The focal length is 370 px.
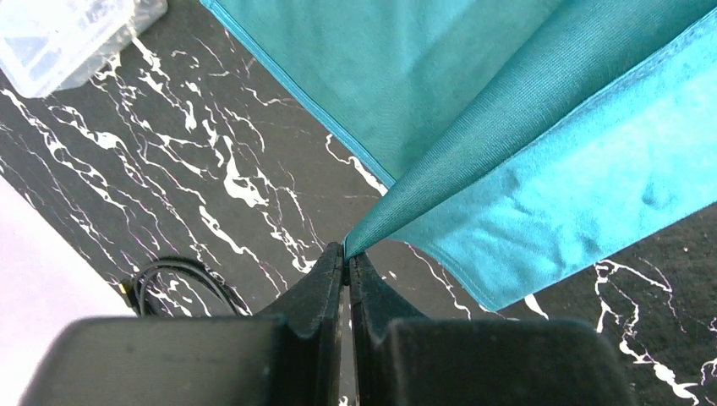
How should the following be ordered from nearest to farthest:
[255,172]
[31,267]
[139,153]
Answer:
[255,172] → [139,153] → [31,267]

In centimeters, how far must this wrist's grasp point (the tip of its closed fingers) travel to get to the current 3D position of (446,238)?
9.6

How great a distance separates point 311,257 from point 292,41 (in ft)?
0.507

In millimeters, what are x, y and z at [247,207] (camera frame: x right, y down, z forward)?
(-82, 1, 288)

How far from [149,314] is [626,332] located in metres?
0.437

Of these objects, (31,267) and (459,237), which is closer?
(459,237)

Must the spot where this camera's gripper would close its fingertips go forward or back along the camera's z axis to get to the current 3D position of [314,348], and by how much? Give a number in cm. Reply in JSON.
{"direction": "back", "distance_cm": 10.4}

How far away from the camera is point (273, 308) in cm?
8.3

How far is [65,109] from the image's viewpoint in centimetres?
31.9

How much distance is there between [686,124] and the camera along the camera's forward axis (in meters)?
0.162

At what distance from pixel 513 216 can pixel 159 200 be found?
11.34 inches

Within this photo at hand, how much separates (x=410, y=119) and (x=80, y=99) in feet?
0.930

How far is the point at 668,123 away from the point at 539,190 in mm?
60

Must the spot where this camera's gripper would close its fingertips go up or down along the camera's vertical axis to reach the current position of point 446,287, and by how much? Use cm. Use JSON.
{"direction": "down", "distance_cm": 3.8}

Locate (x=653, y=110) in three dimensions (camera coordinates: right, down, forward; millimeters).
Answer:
(136, -43, 163)

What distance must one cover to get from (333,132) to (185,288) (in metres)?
0.241

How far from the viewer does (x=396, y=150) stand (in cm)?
22.3

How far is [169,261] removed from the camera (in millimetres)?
347

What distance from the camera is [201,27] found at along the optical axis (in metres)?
0.237

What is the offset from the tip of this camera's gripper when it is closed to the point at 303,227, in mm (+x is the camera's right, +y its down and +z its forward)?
(-34, -2, 126)

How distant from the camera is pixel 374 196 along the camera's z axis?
0.242 meters

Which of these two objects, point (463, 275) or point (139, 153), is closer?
point (463, 275)

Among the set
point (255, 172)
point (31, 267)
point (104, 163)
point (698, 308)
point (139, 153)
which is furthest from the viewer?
point (31, 267)

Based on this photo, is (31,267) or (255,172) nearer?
(255,172)

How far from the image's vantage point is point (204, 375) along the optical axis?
3.0cm

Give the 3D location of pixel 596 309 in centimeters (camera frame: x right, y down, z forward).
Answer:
(14.8, 6.2, 21.9)

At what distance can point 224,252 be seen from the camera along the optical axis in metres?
0.320
